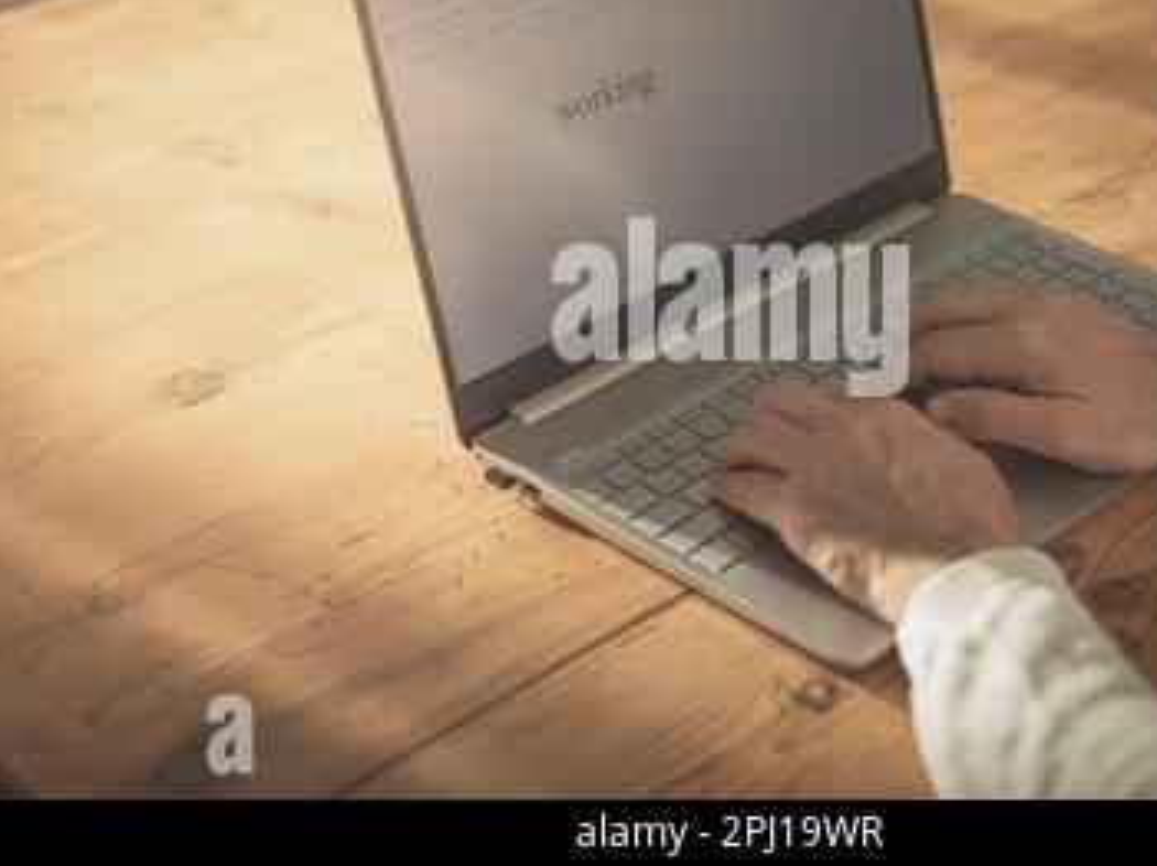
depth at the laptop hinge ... 1.62 metres
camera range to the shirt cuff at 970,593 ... 1.37 metres
